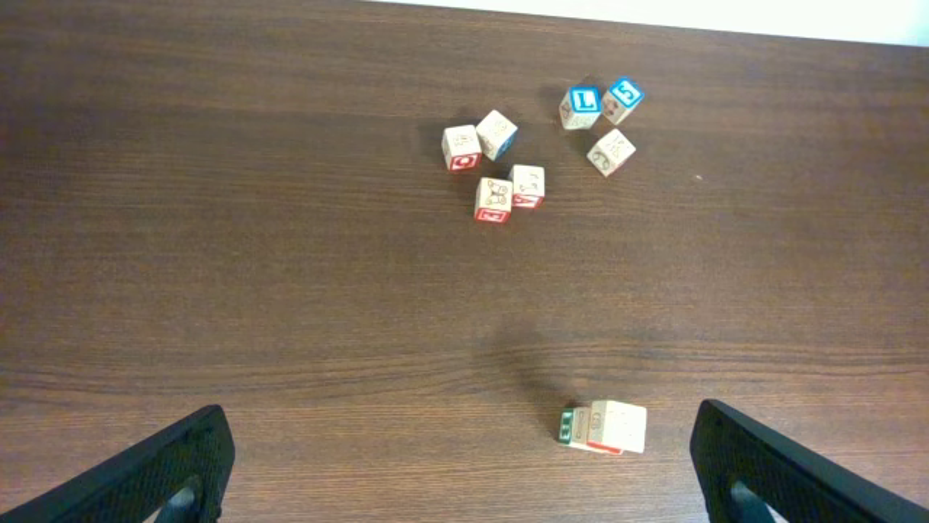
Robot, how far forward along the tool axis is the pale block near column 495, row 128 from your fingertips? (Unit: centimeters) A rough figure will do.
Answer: 40 centimeters
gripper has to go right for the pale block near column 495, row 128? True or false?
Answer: true
